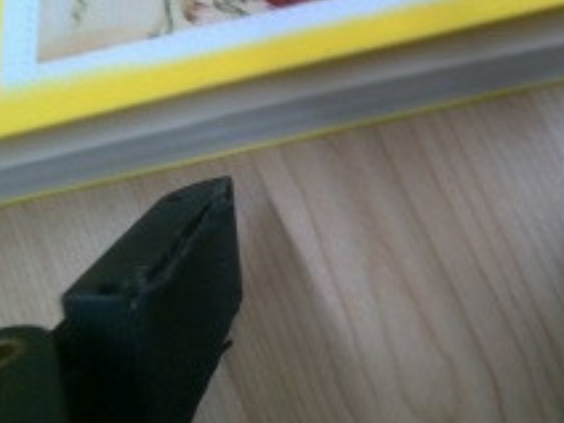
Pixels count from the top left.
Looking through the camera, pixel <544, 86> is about 11 cm away.
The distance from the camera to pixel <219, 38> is 12 cm.
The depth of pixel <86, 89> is 12 cm.
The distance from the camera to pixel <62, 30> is 12 cm.
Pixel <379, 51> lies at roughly 11 cm from the camera.
